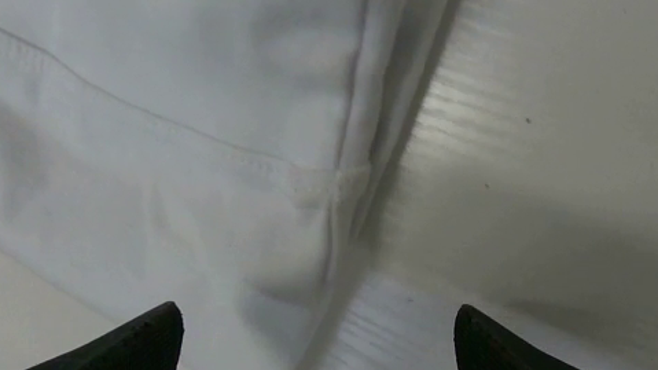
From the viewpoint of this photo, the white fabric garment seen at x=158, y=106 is 0.189 m away.
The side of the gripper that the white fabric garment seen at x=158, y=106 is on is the left.
